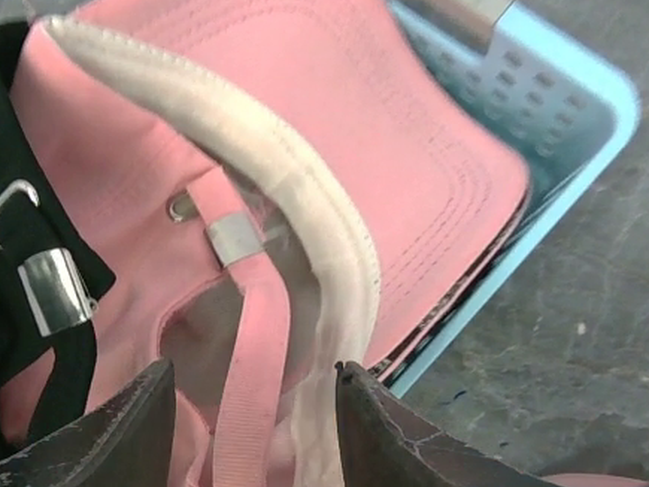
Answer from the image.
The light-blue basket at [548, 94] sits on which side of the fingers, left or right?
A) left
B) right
B
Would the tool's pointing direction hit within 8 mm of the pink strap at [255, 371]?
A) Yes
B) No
B
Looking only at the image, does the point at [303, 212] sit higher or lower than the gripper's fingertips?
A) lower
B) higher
B
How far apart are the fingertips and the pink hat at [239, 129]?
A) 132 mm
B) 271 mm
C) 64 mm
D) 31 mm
A
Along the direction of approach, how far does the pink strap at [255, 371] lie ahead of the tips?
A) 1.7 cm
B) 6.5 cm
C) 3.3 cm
A
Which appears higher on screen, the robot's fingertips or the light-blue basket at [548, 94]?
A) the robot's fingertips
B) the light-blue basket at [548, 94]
B
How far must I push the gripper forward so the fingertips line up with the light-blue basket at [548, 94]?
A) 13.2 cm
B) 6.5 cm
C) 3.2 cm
A
